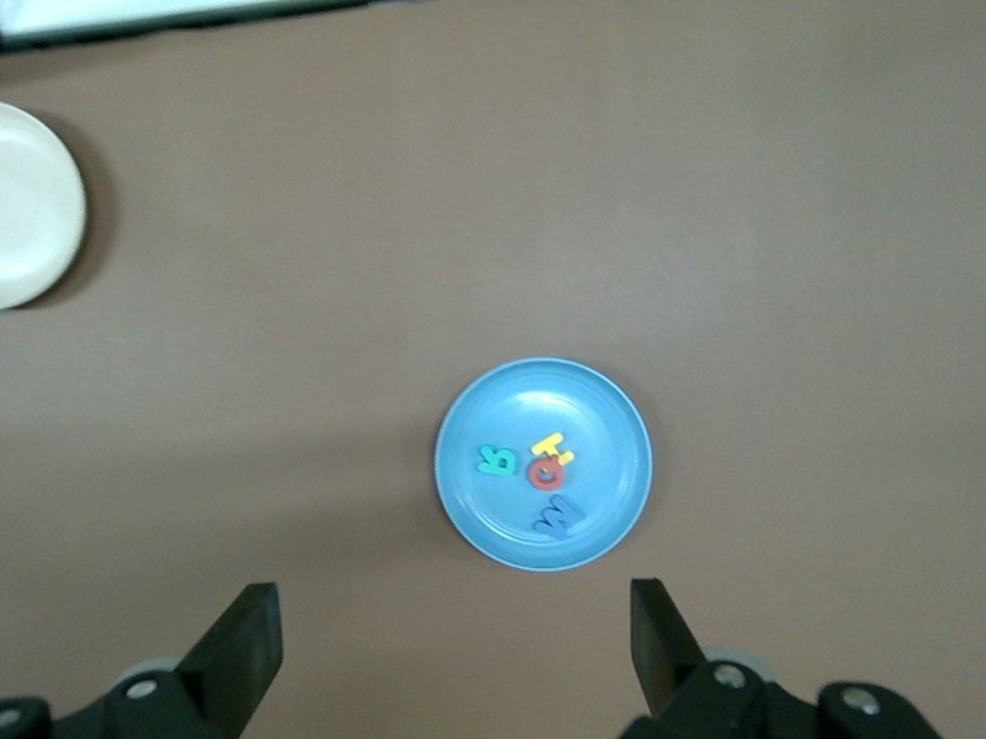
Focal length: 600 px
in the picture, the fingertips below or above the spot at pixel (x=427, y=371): below
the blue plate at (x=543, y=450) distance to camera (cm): 56
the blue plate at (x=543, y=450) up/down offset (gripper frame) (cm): down by 6
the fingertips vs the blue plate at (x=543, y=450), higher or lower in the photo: lower
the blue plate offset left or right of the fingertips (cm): right by 6
